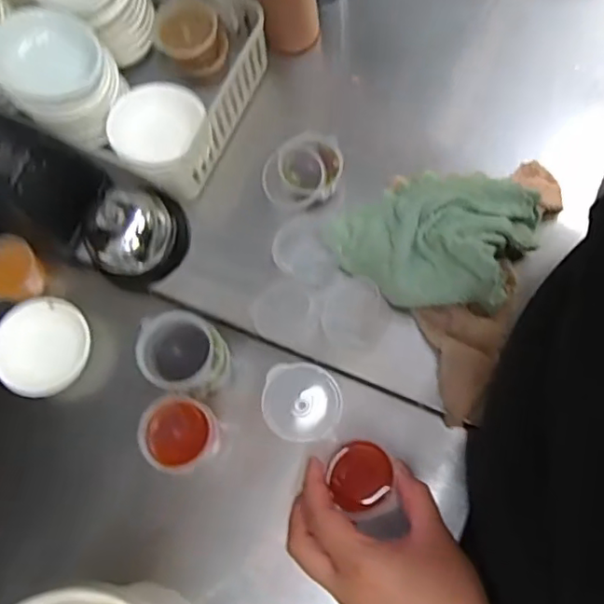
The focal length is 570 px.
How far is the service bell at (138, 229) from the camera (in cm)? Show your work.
Endpoints: (87, 214), (182, 262)
Physical size ≈ 8.5 cm
Size in pixels = √((182 - 87)² + (262 - 214)²) = 106 px
Depth = focal length · physical size / size in pixels = 570 · 8.5 / 106 = 45.7 cm
